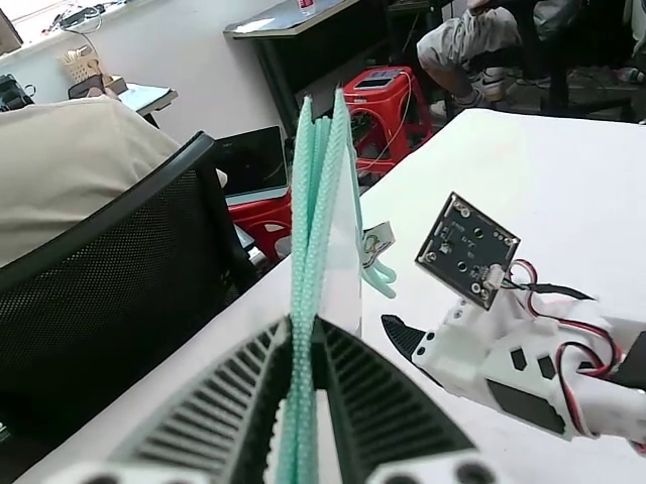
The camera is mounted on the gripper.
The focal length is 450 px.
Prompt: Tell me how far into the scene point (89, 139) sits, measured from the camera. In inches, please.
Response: 21.5

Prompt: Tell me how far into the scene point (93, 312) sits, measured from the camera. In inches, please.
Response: 23.5

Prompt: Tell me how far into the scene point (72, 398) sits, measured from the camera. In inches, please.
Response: 27.6

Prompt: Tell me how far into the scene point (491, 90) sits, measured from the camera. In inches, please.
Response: 85.4

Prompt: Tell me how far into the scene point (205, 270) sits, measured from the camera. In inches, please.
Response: 28.9

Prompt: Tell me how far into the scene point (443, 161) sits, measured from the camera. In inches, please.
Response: 27.2

